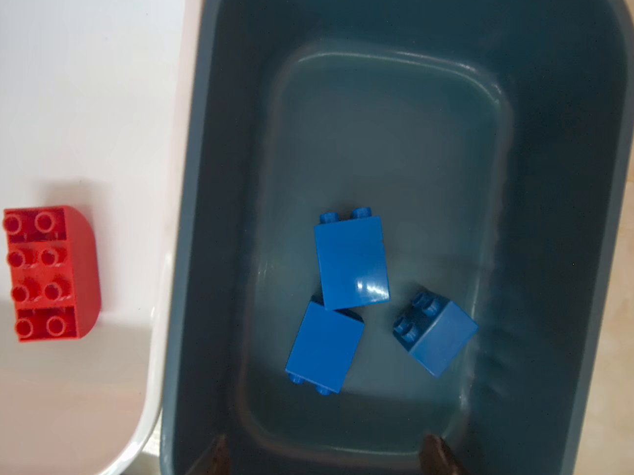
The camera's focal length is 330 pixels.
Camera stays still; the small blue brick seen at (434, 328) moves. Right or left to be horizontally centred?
Left.
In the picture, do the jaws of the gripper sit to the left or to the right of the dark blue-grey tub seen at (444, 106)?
Left.
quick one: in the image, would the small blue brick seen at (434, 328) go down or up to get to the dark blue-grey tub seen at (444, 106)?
Up.
